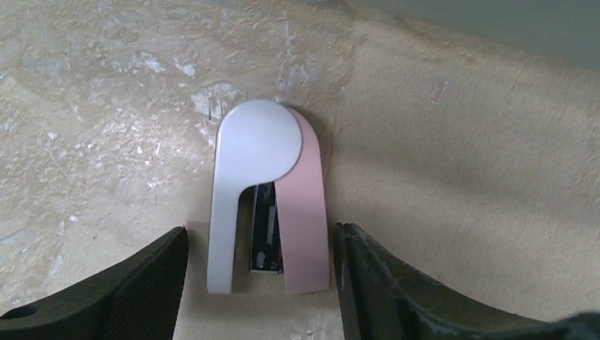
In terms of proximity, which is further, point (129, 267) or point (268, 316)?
point (268, 316)

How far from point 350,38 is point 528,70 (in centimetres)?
6.9

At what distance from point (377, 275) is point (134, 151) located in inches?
3.89

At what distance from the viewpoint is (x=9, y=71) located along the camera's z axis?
5.68 inches

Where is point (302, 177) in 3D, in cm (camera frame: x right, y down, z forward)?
(0.1, 0.2, 12.8)

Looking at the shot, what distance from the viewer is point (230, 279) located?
128 mm

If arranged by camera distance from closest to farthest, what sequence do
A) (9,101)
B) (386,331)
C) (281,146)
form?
(386,331) → (281,146) → (9,101)

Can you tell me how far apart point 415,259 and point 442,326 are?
0.095 metres

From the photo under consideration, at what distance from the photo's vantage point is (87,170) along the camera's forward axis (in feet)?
0.487

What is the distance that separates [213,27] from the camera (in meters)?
0.147

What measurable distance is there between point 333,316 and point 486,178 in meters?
0.079

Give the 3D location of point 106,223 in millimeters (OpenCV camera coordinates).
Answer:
(-73, 20, 150)

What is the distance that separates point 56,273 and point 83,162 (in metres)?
0.044

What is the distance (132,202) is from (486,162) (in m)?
0.136

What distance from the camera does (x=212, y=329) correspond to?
156 mm

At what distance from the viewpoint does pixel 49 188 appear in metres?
0.148

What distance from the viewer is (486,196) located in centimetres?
15.8

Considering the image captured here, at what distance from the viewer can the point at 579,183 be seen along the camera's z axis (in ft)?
0.522

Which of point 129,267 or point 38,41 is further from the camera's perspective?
point 38,41

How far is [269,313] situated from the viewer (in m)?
0.156

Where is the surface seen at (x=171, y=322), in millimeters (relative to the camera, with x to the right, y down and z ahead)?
(-41, 48, 127)

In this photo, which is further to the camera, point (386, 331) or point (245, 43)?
point (245, 43)

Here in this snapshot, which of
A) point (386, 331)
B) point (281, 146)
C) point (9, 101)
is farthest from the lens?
point (9, 101)
